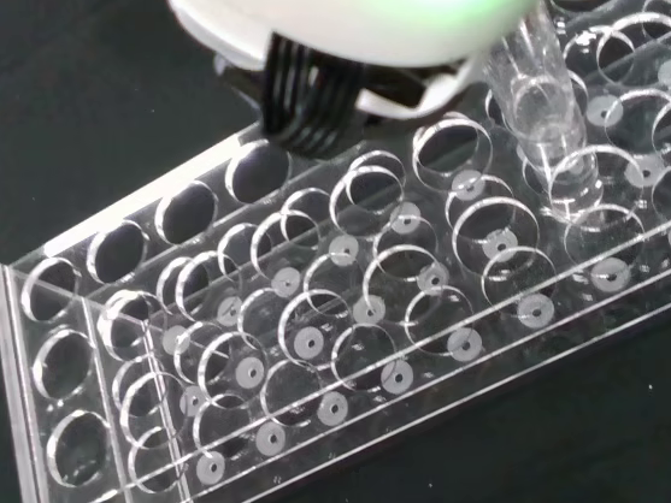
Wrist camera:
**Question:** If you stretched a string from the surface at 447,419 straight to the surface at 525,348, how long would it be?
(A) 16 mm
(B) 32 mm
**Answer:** B

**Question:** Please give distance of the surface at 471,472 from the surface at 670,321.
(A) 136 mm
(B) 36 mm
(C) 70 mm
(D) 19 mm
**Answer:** C

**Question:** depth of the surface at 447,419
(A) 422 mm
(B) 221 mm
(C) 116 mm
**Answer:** B

